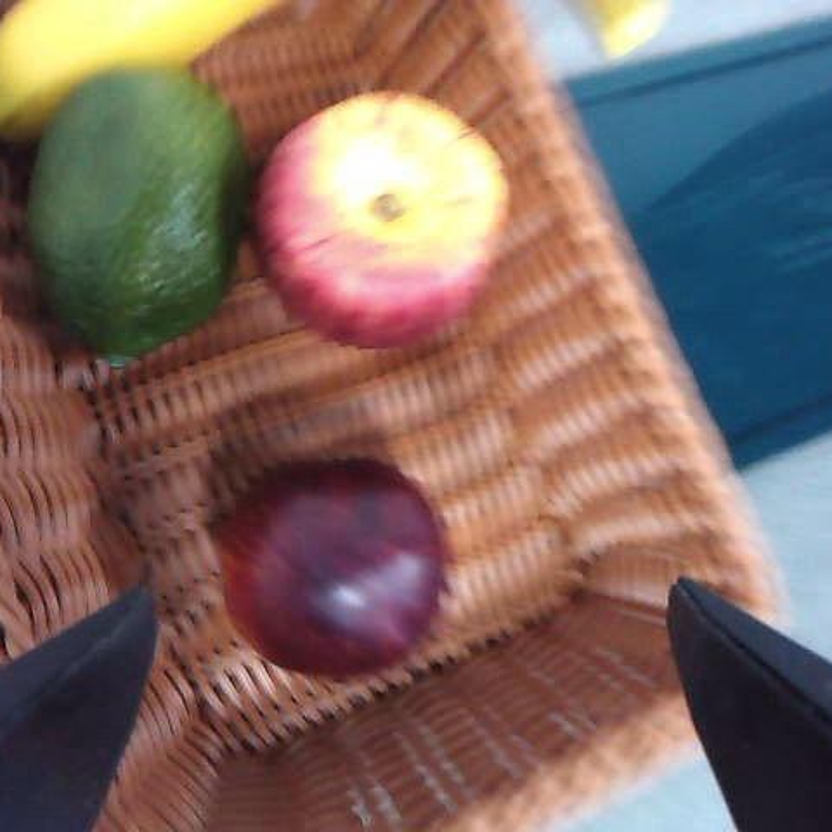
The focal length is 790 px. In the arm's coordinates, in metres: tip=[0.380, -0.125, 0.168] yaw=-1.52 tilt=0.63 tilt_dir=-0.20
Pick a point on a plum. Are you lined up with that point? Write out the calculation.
Plum: pixel (337, 562)
Going straight down, the gripper lands at: (367, 611)
Gap right in the picture: about -0.008 m
Gap up in the picture: about 0.011 m
Picture right, in the arm's axes = (cos(yaw), sin(yaw)) = (cos(-1.52), sin(-1.52)) = (0.051, -0.999)
Picture up, in the arm's axes = (-sin(yaw), cos(yaw)) = (0.999, 0.051)
Move = gap right * picture right + gap up * picture up = -0.008 * (0.051, -0.999) + 0.011 * (0.999, 0.051) = (0.011, 0.009) m
Target = tip + move = (0.380, -0.125) + (0.011, 0.009) = (0.391, -0.116) m
Length of the move = sqrt(0.011^2 + 0.009^2) = 0.014 m
Lined up (within 0.02 m)? 0.014 < 0.02, so yes
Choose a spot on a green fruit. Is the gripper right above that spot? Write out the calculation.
Green fruit: pixel (134, 208)
Going straight down, the gripper lands at: (367, 611)
Gap right in the picture: about -0.062 m
Gap up in the picture: about 0.102 m
Picture right, in the arm's axes = (cos(yaw), sin(yaw)) = (cos(-1.52), sin(-1.52)) = (0.051, -0.999)
Picture up, in the arm's axes = (-sin(yaw), cos(yaw)) = (0.999, 0.051)
Move = gap right * picture right + gap up * picture up = -0.062 * (0.051, -0.999) + 0.102 * (0.999, 0.051) = (0.099, 0.067) m
Target = tip + move = (0.380, -0.125) + (0.099, 0.067) = (0.479, -0.058) m
Length of the move = sqrt(0.099^2 + 0.067^2) = 0.120 m
Lined up (within 0.02 m)? 0.120 >= 0.02, so no
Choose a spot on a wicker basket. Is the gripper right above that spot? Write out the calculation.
Wicker basket: pixel (576, 435)
Going straight down, the gripper lands at: (367, 611)
Gap right in the picture: about 0.071 m
Gap up in the picture: about 0.054 m
Picture right, in the arm's axes = (cos(yaw), sin(yaw)) = (cos(-1.52), sin(-1.52)) = (0.051, -0.999)
Picture up, in the arm's axes = (-sin(yaw), cos(yaw)) = (0.999, 0.051)
Move = gap right * picture right + gap up * picture up = 0.071 * (0.051, -0.999) + 0.054 * (0.999, 0.051) = (0.058, -0.068) m
Target = tip + move = (0.380, -0.125) + (0.058, -0.068) = (0.438, -0.193) m
Length of the move = sqrt(0.058^2 + (-0.068)^2) = 0.089 m
Lined up (within 0.02 m)? 0.089 >= 0.02, so no
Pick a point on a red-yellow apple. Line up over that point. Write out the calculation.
Red-yellow apple: pixel (382, 215)
Going straight down, the gripper lands at: (367, 611)
Gap right in the picture: about 0.001 m
Gap up in the picture: about 0.101 m
Picture right, in the arm's axes = (cos(yaw), sin(yaw)) = (cos(-1.52), sin(-1.52)) = (0.051, -0.999)
Picture up, in the arm's axes = (-sin(yaw), cos(yaw)) = (0.999, 0.051)
Move = gap right * picture right + gap up * picture up = 0.001 * (0.051, -0.999) + 0.101 * (0.999, 0.051) = (0.101, 0.004) m
Target = tip + move = (0.380, -0.125) + (0.101, 0.004) = (0.481, -0.121) m
Length of the move = sqrt(0.101^2 + 0.004^2) = 0.101 m
Already lined up (within 0.02 m)? 0.101 >= 0.02, so no
